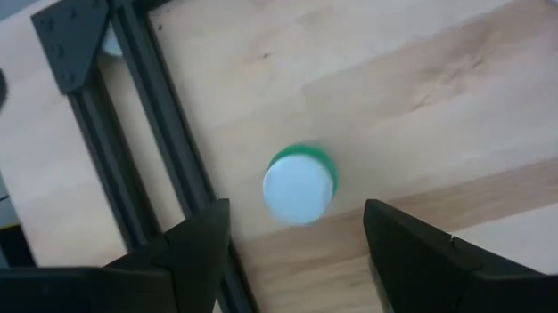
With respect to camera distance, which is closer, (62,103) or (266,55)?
(266,55)

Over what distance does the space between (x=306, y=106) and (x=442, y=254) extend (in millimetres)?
146

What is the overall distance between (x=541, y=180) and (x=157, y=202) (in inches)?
10.61

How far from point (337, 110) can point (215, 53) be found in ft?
0.310

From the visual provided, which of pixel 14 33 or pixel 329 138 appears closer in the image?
pixel 329 138

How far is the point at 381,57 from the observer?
190 mm

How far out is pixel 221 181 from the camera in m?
0.213

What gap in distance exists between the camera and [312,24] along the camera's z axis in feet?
0.639

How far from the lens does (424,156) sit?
19.1 cm

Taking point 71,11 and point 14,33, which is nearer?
point 71,11

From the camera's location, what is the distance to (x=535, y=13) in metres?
0.177

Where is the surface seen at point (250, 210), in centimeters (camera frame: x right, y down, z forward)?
(-2.1, 3.9, 21.1)

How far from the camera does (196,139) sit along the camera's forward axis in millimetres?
213

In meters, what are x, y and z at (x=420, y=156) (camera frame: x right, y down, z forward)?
(0.094, 0.000, 0.191)

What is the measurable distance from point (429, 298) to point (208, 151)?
0.564 feet

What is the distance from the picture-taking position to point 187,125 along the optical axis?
212mm

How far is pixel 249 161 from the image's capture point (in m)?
0.208
